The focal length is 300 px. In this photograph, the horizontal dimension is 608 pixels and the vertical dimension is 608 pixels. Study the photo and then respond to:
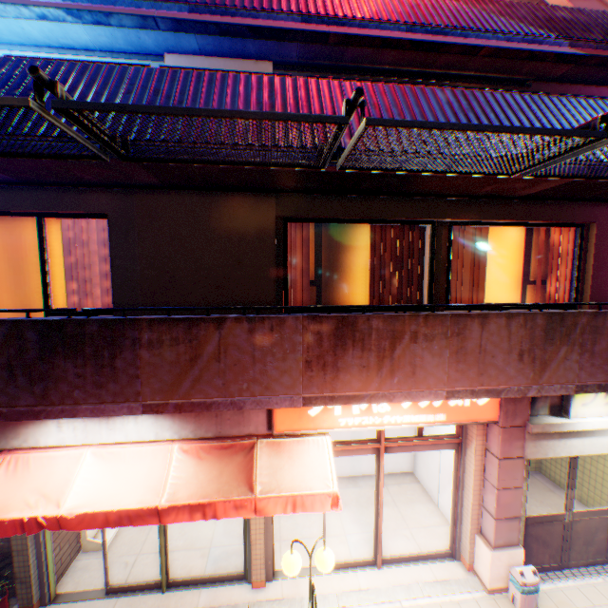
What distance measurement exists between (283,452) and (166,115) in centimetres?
473

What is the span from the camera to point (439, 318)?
4.09 m

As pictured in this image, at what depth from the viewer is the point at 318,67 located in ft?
21.8

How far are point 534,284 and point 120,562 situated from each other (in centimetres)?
1035

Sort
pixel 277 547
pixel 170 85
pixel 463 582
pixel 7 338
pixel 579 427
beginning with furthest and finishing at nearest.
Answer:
1. pixel 277 547
2. pixel 463 582
3. pixel 579 427
4. pixel 170 85
5. pixel 7 338

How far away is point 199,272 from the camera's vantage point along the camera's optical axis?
4973 millimetres

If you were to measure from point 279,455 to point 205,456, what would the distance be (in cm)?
118

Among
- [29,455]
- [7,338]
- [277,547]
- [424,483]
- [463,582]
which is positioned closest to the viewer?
[7,338]

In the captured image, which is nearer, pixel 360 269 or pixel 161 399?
pixel 161 399

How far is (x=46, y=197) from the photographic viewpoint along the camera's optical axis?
4621 mm

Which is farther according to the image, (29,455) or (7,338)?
(29,455)

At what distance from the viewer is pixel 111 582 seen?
19.3ft

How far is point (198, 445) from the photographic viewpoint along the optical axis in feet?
16.1

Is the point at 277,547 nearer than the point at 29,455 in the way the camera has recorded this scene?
No

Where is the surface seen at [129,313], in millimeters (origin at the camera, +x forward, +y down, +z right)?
(4922, 161, -2822)

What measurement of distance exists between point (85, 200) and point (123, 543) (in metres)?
7.21

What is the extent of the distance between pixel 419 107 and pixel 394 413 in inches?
192

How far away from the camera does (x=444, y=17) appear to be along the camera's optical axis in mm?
6094

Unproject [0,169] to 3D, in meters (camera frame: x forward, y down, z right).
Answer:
(3.96, -1.75, -3.95)

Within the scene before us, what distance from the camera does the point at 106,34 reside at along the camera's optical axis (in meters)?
5.75

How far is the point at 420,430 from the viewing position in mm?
6055

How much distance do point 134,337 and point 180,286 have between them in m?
1.46

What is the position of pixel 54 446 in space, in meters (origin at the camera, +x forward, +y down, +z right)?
(4.80, 2.26, -3.94)
